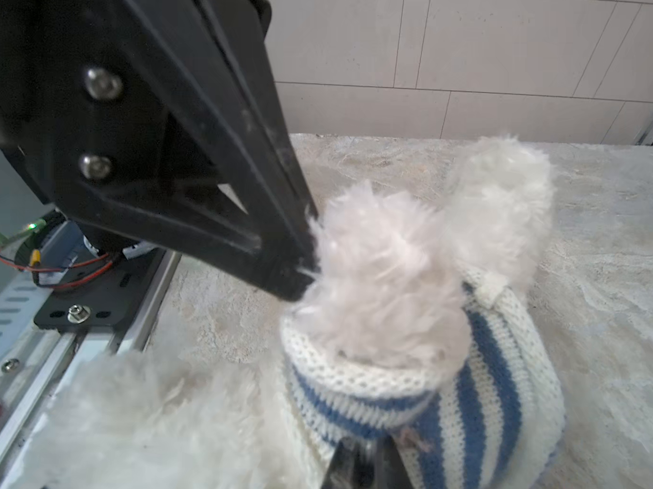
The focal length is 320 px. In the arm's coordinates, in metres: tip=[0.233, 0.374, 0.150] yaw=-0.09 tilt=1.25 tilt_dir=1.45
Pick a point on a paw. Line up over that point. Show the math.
Paw: at (383, 282)
Spot straight below the gripper: (354, 456)
Error right in the picture ≈ 0.001 m
Error up in the picture ≈ 0.017 m
Picture right, in the arm's axes = (cos(yaw), sin(yaw)) = (cos(-0.09), sin(-0.09)) = (0.996, -0.090)
Picture up, in the arm's axes = (-sin(yaw), cos(yaw)) = (0.090, 0.996)
Move = error right × picture right + error up × picture up = 0.001 × (0.996, -0.090) + 0.017 × (0.090, 0.996) = (0.003, 0.017) m
New position = tip + move = (0.233, 0.374) + (0.003, 0.017) = (0.236, 0.391) m
Length of the move = √(0.003² + 0.017²) = 0.017 m
Lined up before moving (within 0.02 m)? 0.017 < 0.02, so yes
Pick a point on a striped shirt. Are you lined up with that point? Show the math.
Striped shirt: at (488, 385)
Spot straight below the gripper: (354, 456)
Error right in the picture ≈ 0.044 m
Error up in the picture ≈ 0.020 m
Picture right, in the arm's axes = (cos(yaw), sin(yaw)) = (cos(-0.09), sin(-0.09)) = (0.996, -0.090)
Picture up, in the arm's axes = (-sin(yaw), cos(yaw)) = (0.090, 0.996)
Move = error right × picture right + error up × picture up = 0.044 × (0.996, -0.090) + 0.020 × (0.090, 0.996) = (0.046, 0.016) m
New position = tip + move = (0.233, 0.374) + (0.046, 0.016) = (0.279, 0.390) m
Length of the move = √(0.046² + 0.016²) = 0.049 m
Lined up (within 0.02 m)? 0.049 ≥ 0.02, so no
